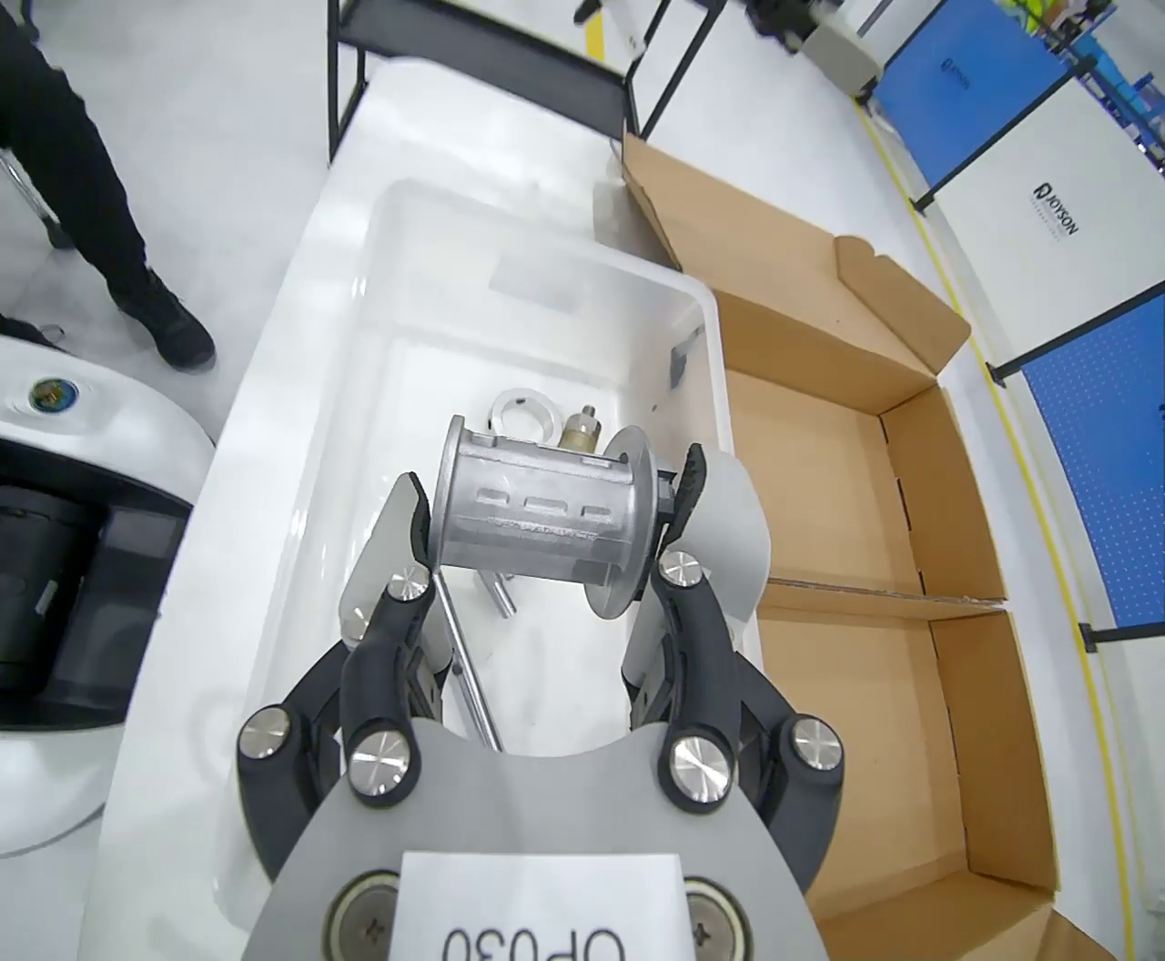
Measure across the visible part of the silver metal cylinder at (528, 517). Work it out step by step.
Physical span ≈ 5.3 cm
Opposite edges: (433, 512), (655, 525)
Span in pixels = sqrt((655 - 433)^2 + (525 - 512)^2) = 222 px
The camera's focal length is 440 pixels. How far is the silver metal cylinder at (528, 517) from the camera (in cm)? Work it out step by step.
Distance from the camera = focal length * physical span / span in pixels = 440 * 5.3 / 222 = 10.5 cm
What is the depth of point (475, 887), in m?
0.048
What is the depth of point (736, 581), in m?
0.098
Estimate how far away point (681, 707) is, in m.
0.068
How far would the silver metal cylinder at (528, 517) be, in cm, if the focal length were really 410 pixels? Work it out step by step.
Distance from the camera = focal length * physical span / span in pixels = 410 * 5.3 / 222 = 9.8 cm
